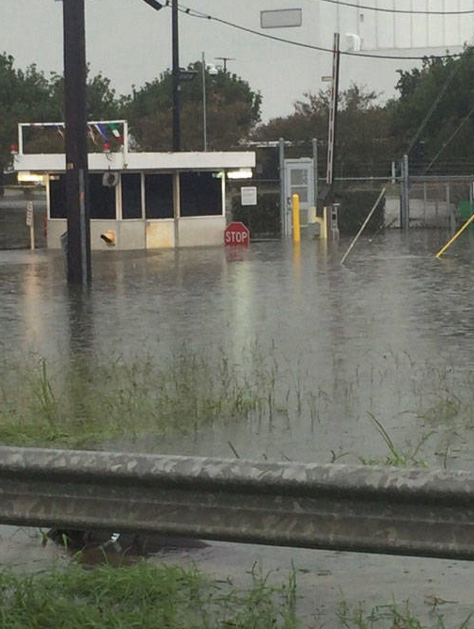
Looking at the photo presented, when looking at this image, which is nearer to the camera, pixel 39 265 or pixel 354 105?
pixel 39 265

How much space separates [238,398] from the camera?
426 inches

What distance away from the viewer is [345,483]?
4521 millimetres

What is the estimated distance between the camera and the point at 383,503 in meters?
4.52

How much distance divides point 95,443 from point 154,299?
12.4 m

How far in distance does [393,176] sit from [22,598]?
143ft

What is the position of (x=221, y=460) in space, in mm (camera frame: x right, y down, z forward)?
(-49, 462, 4719)

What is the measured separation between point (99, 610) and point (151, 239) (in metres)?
35.3

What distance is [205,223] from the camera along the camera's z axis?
41.6 metres

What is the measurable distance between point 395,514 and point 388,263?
26.5 m

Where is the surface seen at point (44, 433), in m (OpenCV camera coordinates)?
(-1.22, 0.75, 9.45)

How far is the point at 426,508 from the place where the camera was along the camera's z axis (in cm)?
448

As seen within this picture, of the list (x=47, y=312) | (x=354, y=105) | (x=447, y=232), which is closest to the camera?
(x=47, y=312)

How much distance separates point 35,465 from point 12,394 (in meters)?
6.45

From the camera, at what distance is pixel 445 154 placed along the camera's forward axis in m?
69.2

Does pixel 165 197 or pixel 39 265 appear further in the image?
pixel 165 197

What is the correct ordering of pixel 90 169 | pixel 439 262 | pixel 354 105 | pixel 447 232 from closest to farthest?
pixel 439 262
pixel 90 169
pixel 447 232
pixel 354 105

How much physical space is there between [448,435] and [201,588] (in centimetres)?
396

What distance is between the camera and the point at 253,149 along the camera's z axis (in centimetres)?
6373

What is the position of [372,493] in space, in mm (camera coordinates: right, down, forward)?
(409, 539, 4494)

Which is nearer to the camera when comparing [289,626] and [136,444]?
[289,626]

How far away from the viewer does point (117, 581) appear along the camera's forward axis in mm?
5532

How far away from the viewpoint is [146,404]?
10.6 metres
